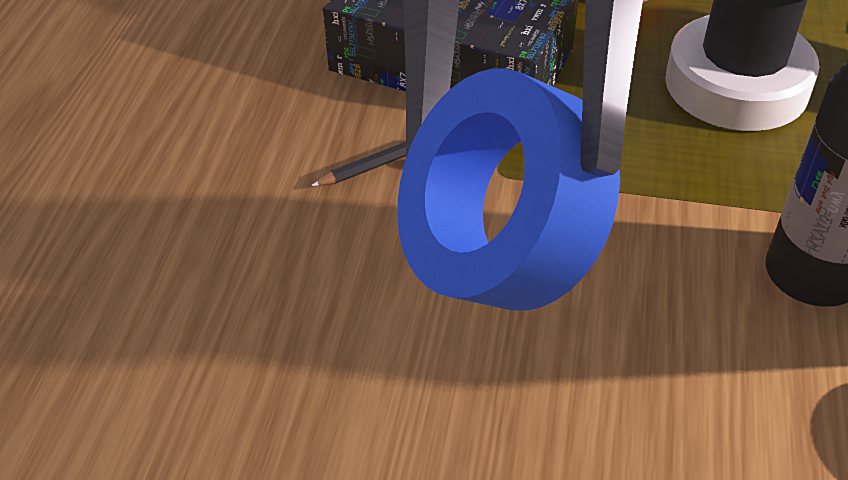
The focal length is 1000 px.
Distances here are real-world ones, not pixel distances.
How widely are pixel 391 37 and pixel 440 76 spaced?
47.8cm

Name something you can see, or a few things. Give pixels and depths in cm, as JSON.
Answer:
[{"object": "pencil", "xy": [363, 165], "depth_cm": 68.8}]

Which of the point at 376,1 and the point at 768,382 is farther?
the point at 376,1

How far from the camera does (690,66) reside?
2.345 feet

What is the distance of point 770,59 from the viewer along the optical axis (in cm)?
69.7

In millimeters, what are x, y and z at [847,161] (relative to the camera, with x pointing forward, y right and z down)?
(532, 225, -42)

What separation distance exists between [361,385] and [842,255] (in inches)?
11.31

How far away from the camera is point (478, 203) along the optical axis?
24.5 cm

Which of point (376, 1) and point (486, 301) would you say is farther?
point (376, 1)

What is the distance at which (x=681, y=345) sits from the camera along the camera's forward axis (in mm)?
592

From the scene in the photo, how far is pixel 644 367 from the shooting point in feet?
1.908

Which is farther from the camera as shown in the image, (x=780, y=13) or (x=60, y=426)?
(x=780, y=13)

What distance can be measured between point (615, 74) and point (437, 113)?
0.047 metres

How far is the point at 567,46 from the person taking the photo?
0.764m

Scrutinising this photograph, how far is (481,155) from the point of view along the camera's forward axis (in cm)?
24.1

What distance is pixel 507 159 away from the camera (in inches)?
27.65

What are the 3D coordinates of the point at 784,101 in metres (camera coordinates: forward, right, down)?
(0.698, 0.252, -0.097)

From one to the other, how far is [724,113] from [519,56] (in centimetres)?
15.3
